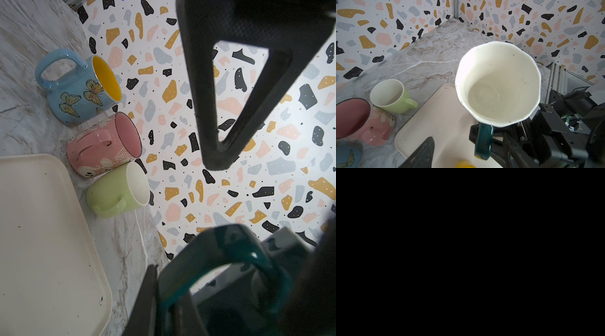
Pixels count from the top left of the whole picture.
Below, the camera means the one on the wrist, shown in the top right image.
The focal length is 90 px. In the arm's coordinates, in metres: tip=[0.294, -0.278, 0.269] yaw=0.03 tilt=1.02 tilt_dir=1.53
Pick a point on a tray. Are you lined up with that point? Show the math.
Tray: pixel (438, 116)
Where the gripper would land if lowered vertically: (459, 147)
Error right in the picture ≈ -0.083 m
Error up in the picture ≈ 0.096 m
Picture right, in the arm's axes = (cos(yaw), sin(yaw)) = (cos(0.03), sin(0.03)) = (1.000, 0.030)
Picture up, in the arm's axes = (-sin(yaw), cos(yaw)) = (-0.030, 1.000)
Move = error right × picture right + error up × picture up = -0.083 × (1.000, 0.030) + 0.096 × (-0.030, 1.000) = (-0.086, 0.094) m
Target = tip + move = (0.294, -0.278) + (-0.086, 0.094) = (0.208, -0.184) m
Distance to move = √((-0.086)² + 0.094²) = 0.127 m
Lined up (within 0.02 m)? 0.127 ≥ 0.02, so no
